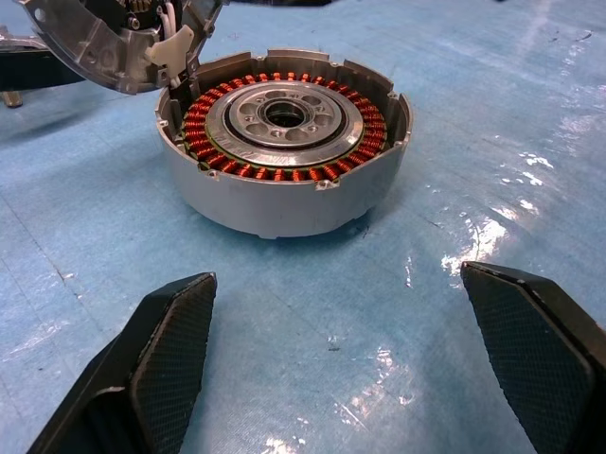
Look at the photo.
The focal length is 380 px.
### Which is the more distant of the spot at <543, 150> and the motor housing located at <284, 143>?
spot at <543, 150>

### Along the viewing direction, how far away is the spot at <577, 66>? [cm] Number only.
25.8

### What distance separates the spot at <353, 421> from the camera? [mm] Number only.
96

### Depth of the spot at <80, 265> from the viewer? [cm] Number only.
11.7

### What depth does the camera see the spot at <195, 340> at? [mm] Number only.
91

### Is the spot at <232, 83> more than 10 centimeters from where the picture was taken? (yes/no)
Yes.

